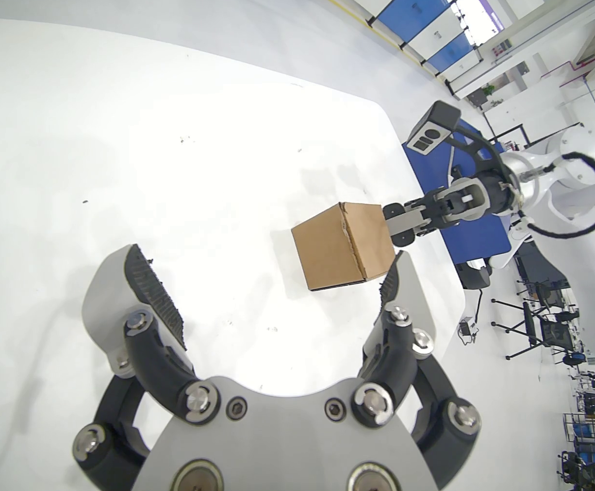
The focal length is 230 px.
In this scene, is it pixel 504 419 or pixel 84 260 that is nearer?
pixel 84 260

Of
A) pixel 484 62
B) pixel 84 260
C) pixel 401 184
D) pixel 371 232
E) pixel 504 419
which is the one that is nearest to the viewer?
pixel 84 260

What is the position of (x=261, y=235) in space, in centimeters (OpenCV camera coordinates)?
(-4.1, -1.2, 26.4)

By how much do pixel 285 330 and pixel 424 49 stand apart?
237.72 inches

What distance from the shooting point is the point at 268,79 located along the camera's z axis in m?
0.361

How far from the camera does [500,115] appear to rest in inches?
202.26

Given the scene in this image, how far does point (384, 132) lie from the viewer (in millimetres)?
604

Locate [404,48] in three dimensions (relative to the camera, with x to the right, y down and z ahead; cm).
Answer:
(197.3, -360.5, 414.7)

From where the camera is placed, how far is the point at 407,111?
3217 millimetres

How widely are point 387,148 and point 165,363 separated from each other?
0.642 m

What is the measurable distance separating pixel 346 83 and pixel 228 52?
4.509ft

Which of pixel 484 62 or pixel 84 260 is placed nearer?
pixel 84 260

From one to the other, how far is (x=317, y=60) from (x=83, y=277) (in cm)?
251.3

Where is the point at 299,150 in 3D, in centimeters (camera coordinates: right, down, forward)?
(0.4, -14.6, 35.8)

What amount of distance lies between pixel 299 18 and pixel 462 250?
258.9cm

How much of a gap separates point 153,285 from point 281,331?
0.179m

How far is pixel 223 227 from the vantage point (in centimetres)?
23.6

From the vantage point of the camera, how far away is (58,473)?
0.109 metres

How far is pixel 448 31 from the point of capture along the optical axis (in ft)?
13.107

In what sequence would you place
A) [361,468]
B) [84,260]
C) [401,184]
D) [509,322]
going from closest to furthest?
[361,468] < [84,260] < [401,184] < [509,322]

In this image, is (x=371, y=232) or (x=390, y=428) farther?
(x=371, y=232)

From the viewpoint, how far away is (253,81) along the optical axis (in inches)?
13.22

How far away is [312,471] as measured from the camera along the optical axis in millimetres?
48
